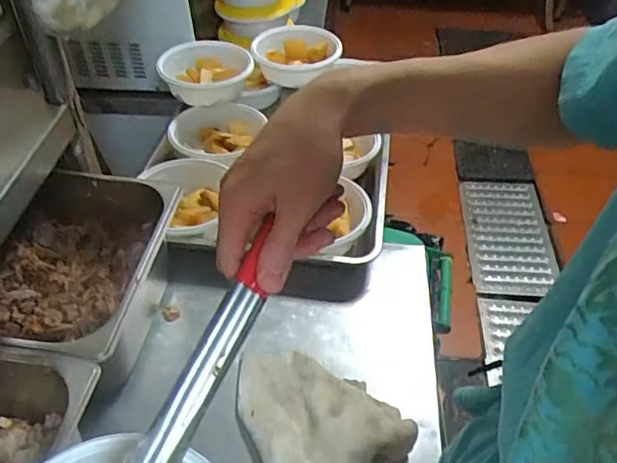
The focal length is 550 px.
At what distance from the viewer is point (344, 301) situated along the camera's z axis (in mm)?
773

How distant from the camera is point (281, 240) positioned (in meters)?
0.352

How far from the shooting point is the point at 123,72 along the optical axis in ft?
3.904

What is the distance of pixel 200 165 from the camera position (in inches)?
35.16

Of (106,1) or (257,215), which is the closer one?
(257,215)

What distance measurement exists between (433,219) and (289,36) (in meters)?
1.256

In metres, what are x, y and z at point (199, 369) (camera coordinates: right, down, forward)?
(-0.069, 0.088, 0.351)

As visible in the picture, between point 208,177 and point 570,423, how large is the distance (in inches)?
27.86

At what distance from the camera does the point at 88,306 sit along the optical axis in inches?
27.43

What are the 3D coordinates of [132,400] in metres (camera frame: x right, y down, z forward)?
(-0.223, 0.214, 0.701)

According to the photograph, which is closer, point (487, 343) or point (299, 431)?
point (299, 431)

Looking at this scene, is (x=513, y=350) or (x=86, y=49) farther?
(x=86, y=49)

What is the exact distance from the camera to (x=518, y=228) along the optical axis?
1.974 metres

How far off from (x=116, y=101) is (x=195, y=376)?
1027 millimetres

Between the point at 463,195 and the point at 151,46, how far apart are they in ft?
4.303

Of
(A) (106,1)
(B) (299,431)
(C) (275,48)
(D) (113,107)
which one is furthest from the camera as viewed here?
(D) (113,107)

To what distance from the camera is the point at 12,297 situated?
68.5cm

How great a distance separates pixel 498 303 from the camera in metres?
1.766

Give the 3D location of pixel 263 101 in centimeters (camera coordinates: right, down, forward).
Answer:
(-9.0, -26.2, 110.9)

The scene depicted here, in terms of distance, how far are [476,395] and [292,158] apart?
296mm

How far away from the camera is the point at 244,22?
1216 mm

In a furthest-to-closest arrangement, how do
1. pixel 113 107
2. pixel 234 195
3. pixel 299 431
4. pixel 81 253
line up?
pixel 113 107
pixel 81 253
pixel 299 431
pixel 234 195

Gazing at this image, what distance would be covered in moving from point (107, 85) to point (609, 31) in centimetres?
107.4
